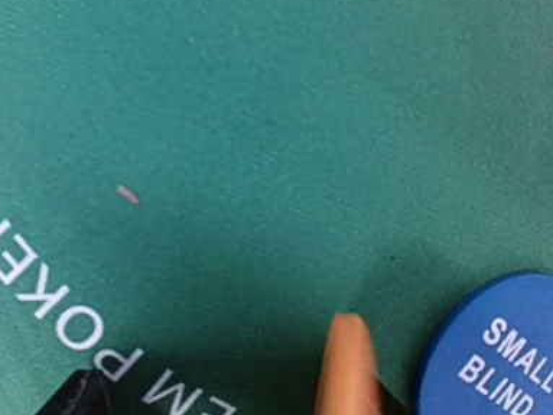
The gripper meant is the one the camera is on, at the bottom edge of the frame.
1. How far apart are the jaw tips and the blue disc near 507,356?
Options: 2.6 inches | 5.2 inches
2.6 inches
